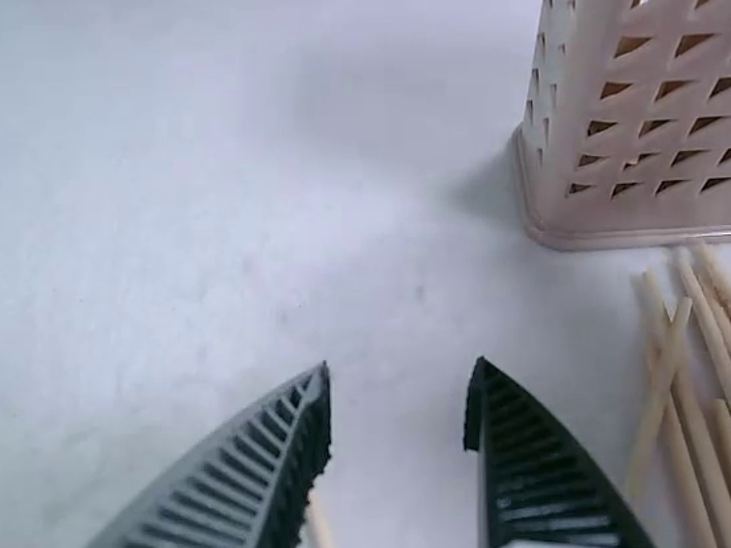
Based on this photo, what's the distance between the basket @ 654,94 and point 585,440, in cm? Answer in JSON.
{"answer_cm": 12.6}
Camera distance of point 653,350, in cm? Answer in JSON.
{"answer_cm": 24.4}
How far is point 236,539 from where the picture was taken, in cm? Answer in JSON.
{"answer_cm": 8.2}
